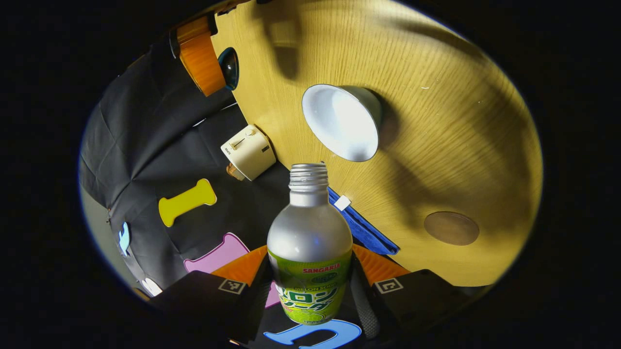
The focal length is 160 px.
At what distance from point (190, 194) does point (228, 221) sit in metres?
0.259

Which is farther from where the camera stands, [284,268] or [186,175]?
[186,175]

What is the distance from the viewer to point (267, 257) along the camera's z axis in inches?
4.08

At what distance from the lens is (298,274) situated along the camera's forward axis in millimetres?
82

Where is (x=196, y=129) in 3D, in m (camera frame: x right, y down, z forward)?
(-0.695, -0.323, 0.694)

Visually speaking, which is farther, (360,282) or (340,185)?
(340,185)

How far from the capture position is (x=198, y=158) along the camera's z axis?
2.178ft

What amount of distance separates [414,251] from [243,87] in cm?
69.7

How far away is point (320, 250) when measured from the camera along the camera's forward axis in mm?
83

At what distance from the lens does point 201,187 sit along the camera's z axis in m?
0.568

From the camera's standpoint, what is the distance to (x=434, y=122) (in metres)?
0.092

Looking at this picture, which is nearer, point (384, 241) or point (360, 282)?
point (360, 282)

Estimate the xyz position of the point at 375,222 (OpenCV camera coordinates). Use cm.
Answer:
(16.4, 13.8, 38.2)

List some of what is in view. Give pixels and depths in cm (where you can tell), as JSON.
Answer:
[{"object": "white cup", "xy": [341, 121]}, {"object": "brown coaster", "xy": [451, 228]}, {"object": "wooden table", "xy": [436, 121], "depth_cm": 8.9}, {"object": "bottle", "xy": [309, 242], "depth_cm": 8.5}]

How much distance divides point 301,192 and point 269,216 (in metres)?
0.478

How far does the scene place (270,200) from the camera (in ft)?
1.867

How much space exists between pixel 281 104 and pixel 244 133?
319 millimetres

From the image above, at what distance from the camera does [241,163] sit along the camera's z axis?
1.683ft
